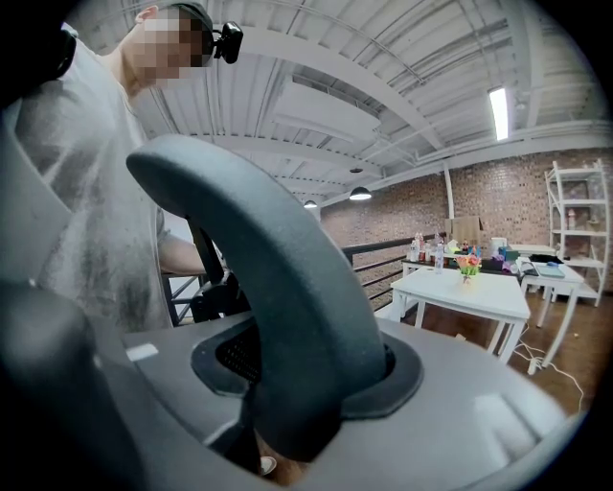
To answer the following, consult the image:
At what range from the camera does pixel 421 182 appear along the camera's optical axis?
2.86m

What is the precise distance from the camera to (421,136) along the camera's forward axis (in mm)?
2050

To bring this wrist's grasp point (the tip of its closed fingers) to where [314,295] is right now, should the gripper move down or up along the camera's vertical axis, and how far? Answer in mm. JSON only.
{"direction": "up", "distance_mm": 28}

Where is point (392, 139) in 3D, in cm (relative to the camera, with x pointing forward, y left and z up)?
(228.9, -169.4, 203.3)

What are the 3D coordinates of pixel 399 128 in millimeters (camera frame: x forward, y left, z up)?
(1975, -1698, 2080)

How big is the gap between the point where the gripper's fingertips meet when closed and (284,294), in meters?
0.05

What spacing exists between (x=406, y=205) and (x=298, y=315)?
168.57 inches

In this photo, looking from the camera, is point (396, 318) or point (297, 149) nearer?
point (396, 318)

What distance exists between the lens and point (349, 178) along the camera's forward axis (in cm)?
479.9

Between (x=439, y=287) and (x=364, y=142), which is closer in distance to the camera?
(x=439, y=287)

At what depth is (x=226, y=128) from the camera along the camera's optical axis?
187.9 cm

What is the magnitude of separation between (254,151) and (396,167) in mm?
3692

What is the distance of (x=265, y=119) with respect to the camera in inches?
72.42

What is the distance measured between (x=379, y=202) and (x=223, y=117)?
4.32 meters

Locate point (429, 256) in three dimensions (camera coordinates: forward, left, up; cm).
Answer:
(126.6, -129.9, -16.0)

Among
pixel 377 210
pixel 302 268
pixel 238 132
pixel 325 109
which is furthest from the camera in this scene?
pixel 377 210

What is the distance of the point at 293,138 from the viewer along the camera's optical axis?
2453 millimetres

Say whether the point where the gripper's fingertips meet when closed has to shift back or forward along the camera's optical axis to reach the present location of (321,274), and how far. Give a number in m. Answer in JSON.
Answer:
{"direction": "back", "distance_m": 0.040}

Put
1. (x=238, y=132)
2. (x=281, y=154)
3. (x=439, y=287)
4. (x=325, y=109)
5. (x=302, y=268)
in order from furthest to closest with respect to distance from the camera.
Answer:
1. (x=281, y=154)
2. (x=238, y=132)
3. (x=325, y=109)
4. (x=439, y=287)
5. (x=302, y=268)

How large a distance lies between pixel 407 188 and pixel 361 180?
179.2cm

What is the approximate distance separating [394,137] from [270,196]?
3464mm

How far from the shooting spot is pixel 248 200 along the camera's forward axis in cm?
6.7

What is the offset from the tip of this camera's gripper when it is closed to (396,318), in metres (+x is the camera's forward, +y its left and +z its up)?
(0.725, -0.615, -0.477)

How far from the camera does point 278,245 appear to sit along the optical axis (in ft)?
0.21

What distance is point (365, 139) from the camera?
2.05m

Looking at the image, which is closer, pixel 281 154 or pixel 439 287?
pixel 439 287

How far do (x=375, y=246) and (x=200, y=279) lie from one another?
1.98 m
